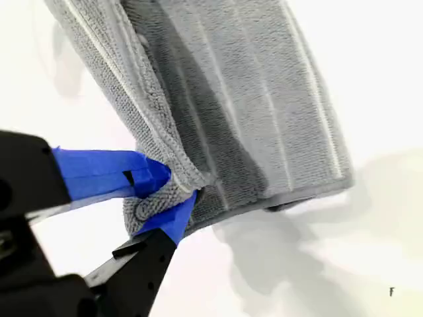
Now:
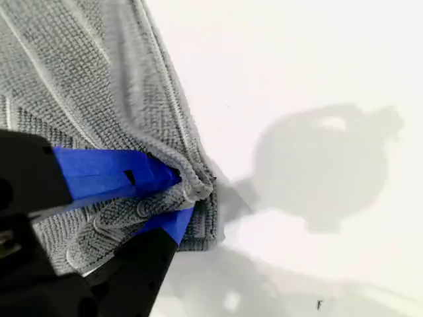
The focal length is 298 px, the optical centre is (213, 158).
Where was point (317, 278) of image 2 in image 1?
[385, 275]
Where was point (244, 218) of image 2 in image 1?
[315, 219]
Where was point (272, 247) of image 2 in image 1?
[341, 245]
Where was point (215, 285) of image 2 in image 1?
[292, 278]
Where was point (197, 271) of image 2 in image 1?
[276, 265]
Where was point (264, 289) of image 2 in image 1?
[335, 284]
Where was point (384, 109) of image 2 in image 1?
out of view
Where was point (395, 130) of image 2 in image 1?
out of view
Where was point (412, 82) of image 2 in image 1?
out of view
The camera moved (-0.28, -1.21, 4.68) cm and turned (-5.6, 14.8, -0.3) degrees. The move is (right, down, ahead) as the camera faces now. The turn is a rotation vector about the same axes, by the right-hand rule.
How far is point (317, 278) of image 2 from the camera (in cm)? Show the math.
Match in image 1: (385, 275)
Lens distortion: small
With the camera's turn undone = (385, 275) rotated by (5.6, -14.8, 0.3) degrees = (290, 233)
Shift in y = 233 − 278 = -45 px
Pixels from centre = 233 − 158 = 75 px
Depth = (focal length × move down − pixels from centre × move ahead) ÷ shift = (298 × (-1.21) − 75 × 4.68) ÷ (-45) = (-360.58 − 351) ÷ (-45) = -711.58 ÷ (-45) = 15.8 cm
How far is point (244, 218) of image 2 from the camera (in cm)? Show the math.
Match in image 1: (315, 219)
Lens distortion: small
With the camera's turn undone = (315, 219) rotated by (5.6, -14.8, 0.3) degrees = (233, 187)
Shift in y = 187 − 218 = -31 px
Pixels from centre = 187 − 158 = 29 px
Depth = (focal length × move down − pixels from centre × move ahead) ÷ shift = (298 × (-1.21) − 29 × 4.68) ÷ (-31) = (-360.58 − 135.72) ÷ (-31) = -496.3 ÷ (-31) = 16.0 cm
